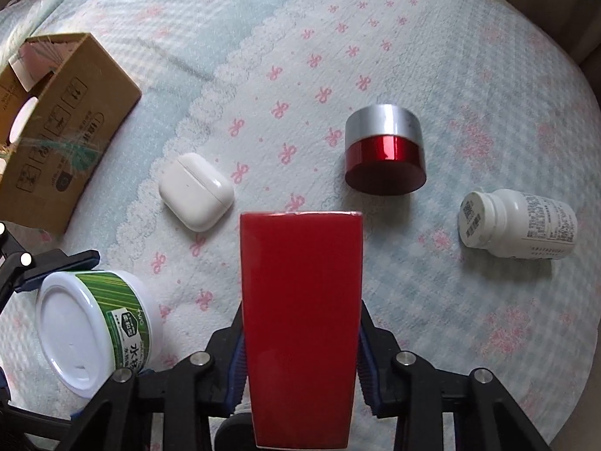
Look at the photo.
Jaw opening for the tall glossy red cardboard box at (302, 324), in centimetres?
3.8
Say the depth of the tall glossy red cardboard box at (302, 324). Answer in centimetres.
8.5
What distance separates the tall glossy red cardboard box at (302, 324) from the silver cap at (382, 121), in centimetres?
13.6
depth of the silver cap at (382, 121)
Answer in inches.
6.1
